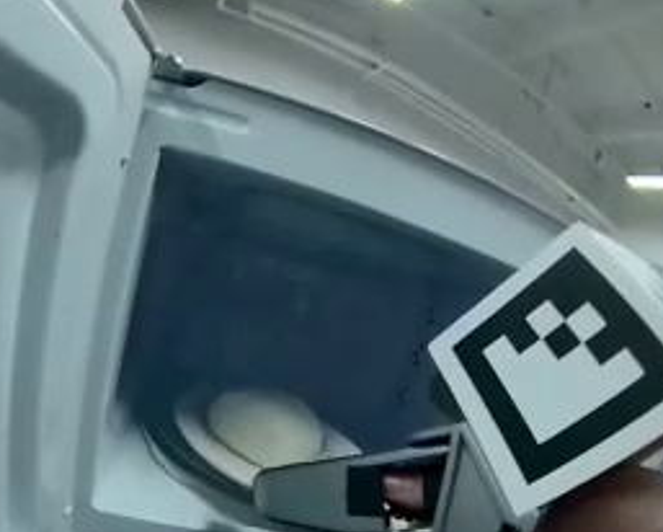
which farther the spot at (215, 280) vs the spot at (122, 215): The spot at (215, 280).
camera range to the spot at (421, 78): 354.0cm.
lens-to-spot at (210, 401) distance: 26.6cm.
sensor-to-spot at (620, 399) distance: 9.0cm.
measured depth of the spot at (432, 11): 335.1cm.
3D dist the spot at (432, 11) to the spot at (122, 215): 405.1cm.
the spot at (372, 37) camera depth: 336.8cm.
